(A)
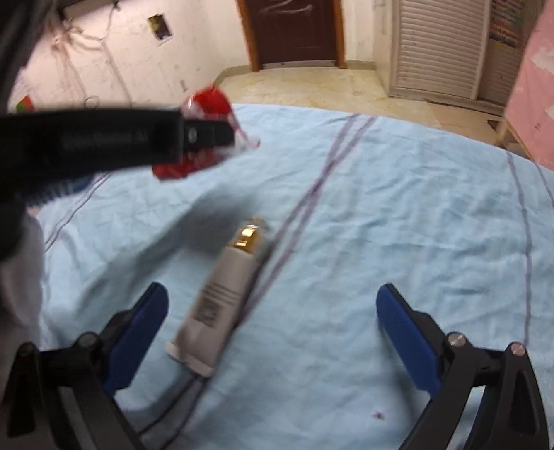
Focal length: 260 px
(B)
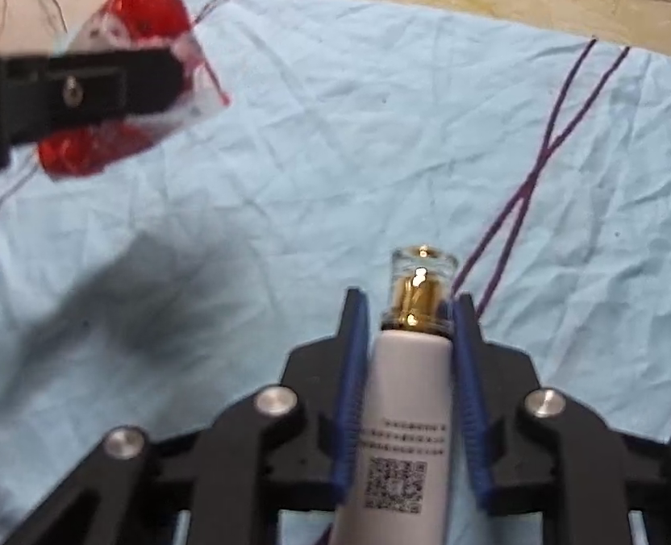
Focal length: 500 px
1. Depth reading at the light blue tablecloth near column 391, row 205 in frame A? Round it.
15 cm
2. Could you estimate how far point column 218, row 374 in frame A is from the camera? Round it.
11 cm
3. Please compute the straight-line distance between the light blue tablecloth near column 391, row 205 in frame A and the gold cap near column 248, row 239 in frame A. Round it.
9 cm
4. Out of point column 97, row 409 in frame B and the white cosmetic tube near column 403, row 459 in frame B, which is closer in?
the white cosmetic tube near column 403, row 459 in frame B
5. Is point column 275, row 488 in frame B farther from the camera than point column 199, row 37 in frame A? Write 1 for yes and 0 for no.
0
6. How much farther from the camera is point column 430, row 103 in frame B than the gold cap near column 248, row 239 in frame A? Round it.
5 cm
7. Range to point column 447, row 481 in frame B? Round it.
10 cm
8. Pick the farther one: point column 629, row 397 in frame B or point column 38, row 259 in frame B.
point column 38, row 259 in frame B
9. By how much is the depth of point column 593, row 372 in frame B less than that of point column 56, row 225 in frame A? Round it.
7 cm
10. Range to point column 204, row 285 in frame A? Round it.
13 cm
